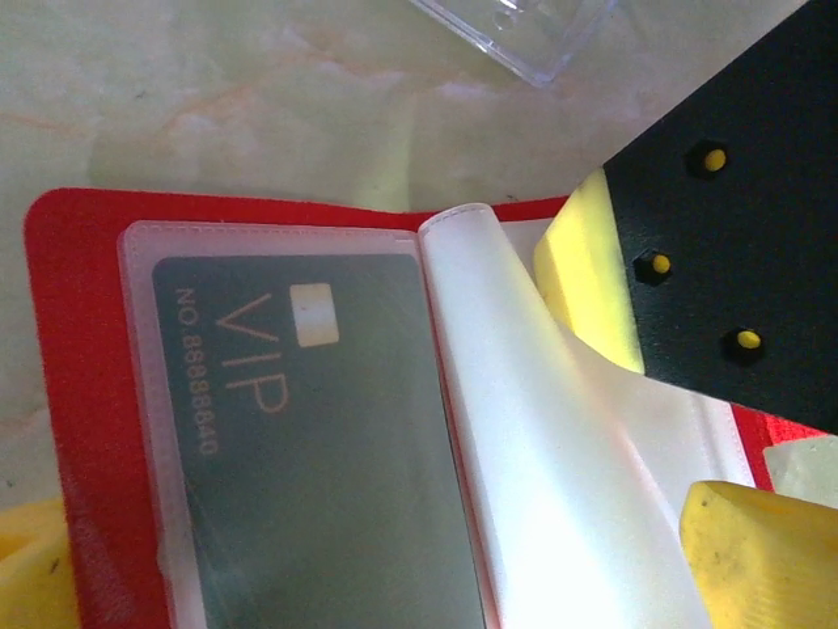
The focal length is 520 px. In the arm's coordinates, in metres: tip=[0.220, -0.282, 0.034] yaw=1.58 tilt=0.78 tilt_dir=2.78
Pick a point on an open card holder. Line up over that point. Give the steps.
Open card holder: pixel (72, 393)
Going straight down, the gripper lands at: (410, 470)
Error right in the picture ≈ -0.058 m
Error up in the picture ≈ 0.014 m
Picture right, in the arm's axes = (cos(yaw), sin(yaw)) = (cos(1.58), sin(1.58)) = (-0.009, 1.000)
Picture up, in the arm's axes = (-sin(yaw), cos(yaw)) = (-1.000, -0.009)
Move = error right × picture right + error up × picture up = -0.058 × (-0.009, 1.000) + 0.014 × (-1.000, -0.009) = (-0.013, -0.058) m
New position = tip + move = (0.220, -0.282) + (-0.013, -0.058) = (0.207, -0.340) m
Distance to move = √((-0.013)² + (-0.058)²) = 0.059 m
Lined up already (within 0.02 m)? 0.059 ≥ 0.02, so no
